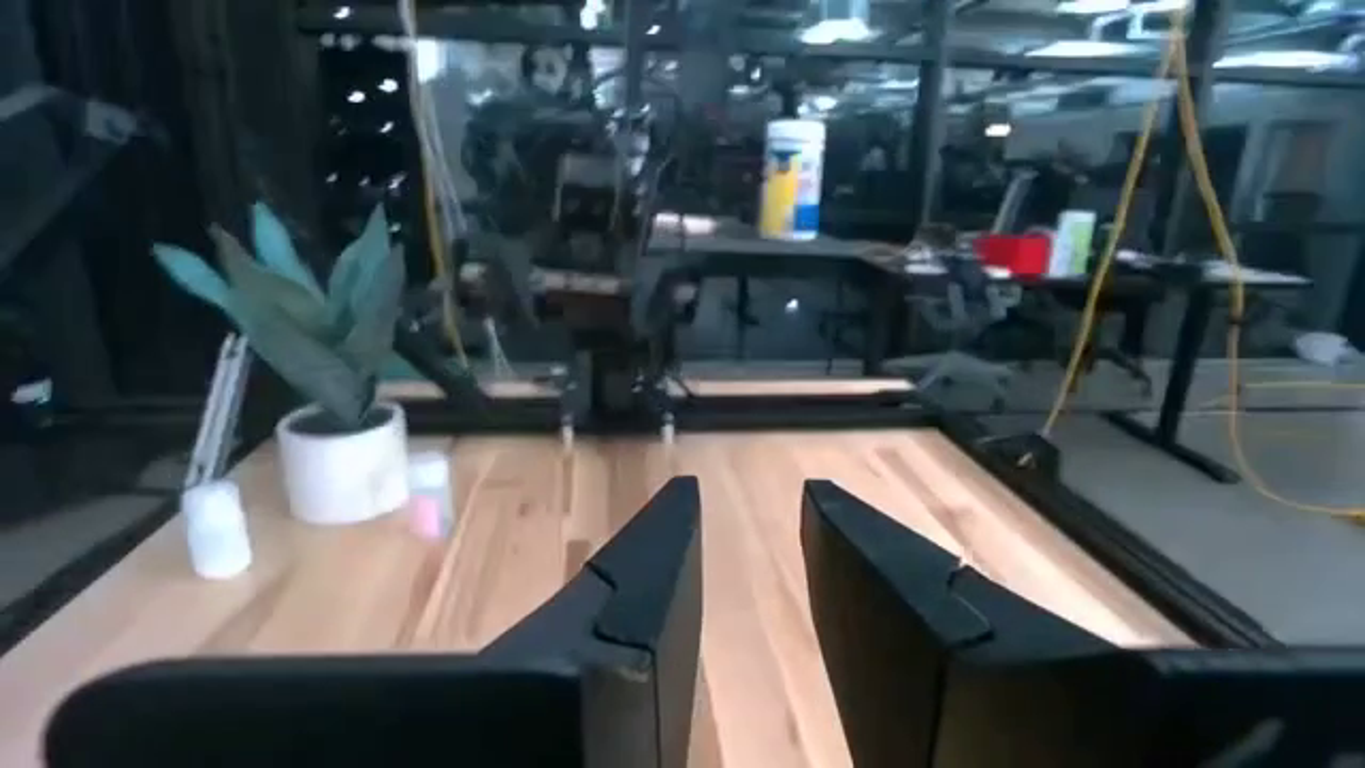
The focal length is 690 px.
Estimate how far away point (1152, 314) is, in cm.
360.1
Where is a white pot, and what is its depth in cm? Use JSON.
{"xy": [344, 468], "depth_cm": 53.4}
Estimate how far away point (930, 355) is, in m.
3.808
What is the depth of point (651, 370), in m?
0.774
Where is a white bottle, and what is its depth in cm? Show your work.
Pixel: (210, 502)
Opposite edges: (207, 484), (225, 576)
Apparent size = √((225 − 207)² + (576 − 484)²) = 94 px
Physical size ≈ 6.6 cm
Depth = focal length × physical size / apparent size = 690 × 6.6 / 94 = 48.4 cm
